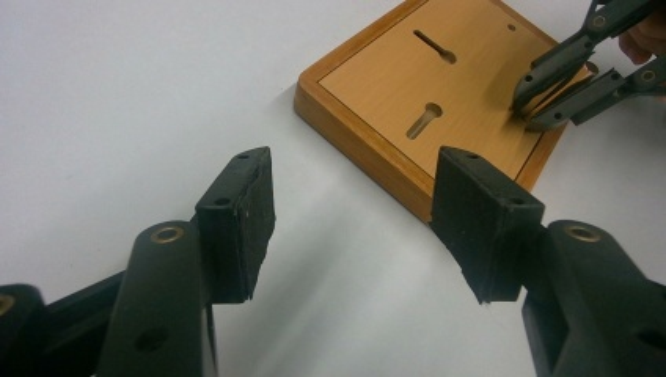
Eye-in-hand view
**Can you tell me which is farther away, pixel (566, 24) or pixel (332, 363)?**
pixel (566, 24)

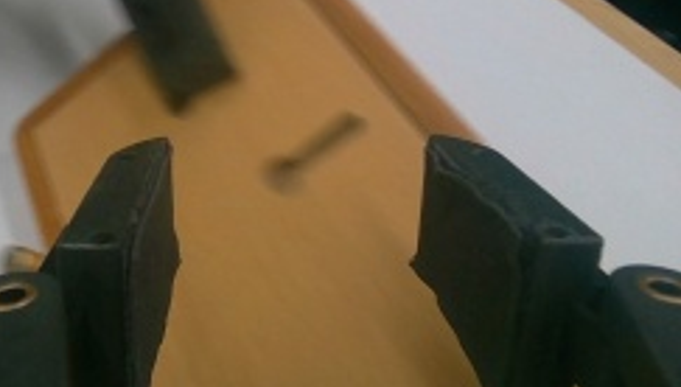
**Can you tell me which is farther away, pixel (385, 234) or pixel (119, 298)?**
pixel (385, 234)

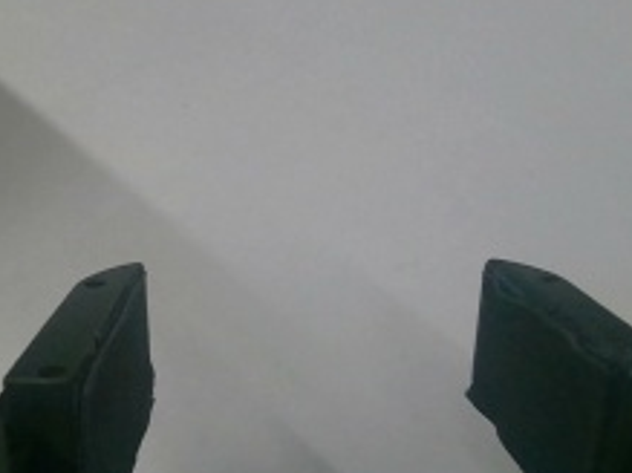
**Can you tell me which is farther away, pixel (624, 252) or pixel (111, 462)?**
pixel (624, 252)

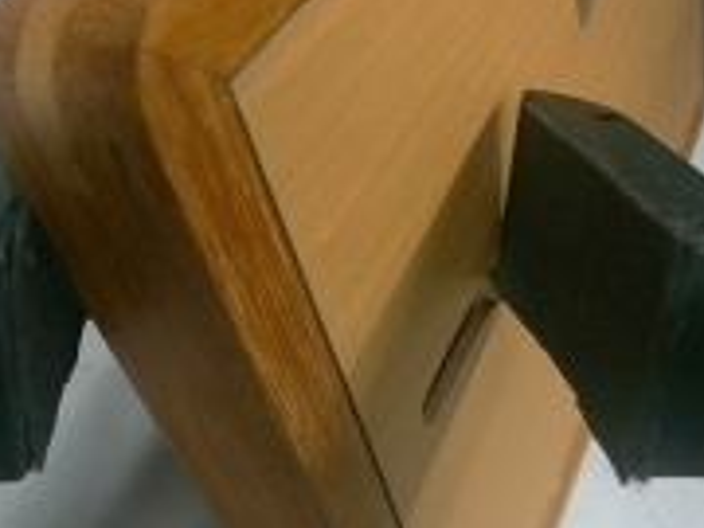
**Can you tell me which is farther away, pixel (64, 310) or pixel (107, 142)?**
pixel (64, 310)

